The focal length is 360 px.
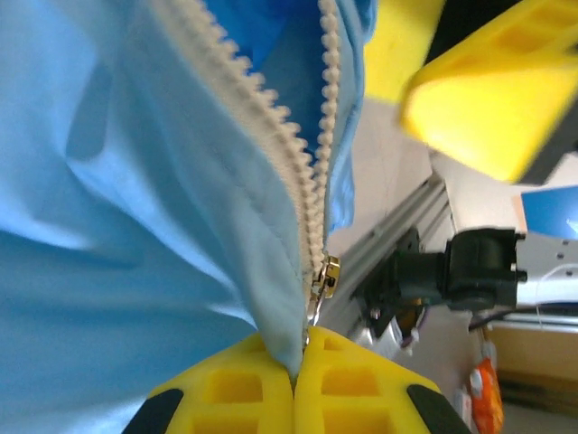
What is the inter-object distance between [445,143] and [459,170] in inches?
25.98

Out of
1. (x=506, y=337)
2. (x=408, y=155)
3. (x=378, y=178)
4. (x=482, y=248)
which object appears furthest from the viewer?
(x=506, y=337)

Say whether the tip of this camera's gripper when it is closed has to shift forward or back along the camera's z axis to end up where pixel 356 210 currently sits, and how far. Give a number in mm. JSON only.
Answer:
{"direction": "forward", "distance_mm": 324}

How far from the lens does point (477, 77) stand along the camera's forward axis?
0.079 meters

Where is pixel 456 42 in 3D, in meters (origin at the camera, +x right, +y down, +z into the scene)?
(0.068, -0.071, 0.143)

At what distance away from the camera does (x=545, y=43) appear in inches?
3.25

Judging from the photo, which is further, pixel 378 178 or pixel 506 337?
pixel 506 337

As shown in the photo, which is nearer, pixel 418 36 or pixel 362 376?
pixel 362 376

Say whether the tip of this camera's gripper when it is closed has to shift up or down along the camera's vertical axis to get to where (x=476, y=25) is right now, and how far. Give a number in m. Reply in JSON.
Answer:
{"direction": "up", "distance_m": 0.108}

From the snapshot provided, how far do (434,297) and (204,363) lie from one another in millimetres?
401

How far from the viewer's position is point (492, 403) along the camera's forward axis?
0.603 m

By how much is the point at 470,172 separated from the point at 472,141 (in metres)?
0.656

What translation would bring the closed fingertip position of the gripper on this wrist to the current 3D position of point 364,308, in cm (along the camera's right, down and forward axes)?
(8.4, 7.1, 31.4)

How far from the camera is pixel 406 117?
87 millimetres

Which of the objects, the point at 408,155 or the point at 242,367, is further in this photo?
the point at 408,155

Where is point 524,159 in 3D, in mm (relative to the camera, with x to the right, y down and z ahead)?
(60, -14, 89)

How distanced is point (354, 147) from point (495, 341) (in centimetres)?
77.4

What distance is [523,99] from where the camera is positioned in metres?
0.080

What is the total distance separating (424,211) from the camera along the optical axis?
59.6 centimetres

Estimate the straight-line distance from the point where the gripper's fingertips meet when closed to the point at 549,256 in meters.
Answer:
0.363

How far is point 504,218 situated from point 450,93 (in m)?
0.686

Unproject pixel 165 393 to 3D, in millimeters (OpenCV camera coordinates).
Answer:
(-22, 32, 63)

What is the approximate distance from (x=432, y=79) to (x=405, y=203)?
1.576ft

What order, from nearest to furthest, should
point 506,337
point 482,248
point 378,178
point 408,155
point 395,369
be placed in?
1. point 395,369
2. point 482,248
3. point 378,178
4. point 408,155
5. point 506,337

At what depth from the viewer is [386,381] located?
0.066 meters

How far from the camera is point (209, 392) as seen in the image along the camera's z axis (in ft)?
0.212

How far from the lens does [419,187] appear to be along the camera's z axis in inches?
23.31
